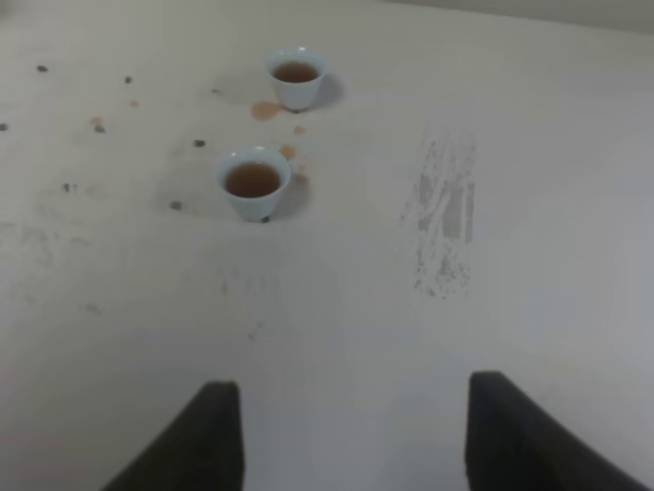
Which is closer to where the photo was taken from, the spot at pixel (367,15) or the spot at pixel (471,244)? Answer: the spot at pixel (471,244)
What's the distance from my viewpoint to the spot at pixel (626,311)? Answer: about 14.0 inches
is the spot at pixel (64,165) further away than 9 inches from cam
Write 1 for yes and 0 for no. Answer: 1
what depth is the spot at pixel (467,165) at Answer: about 17.2 inches
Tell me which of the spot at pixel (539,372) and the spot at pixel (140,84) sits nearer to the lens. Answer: the spot at pixel (539,372)
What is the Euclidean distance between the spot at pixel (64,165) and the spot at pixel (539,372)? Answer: about 13.1 inches
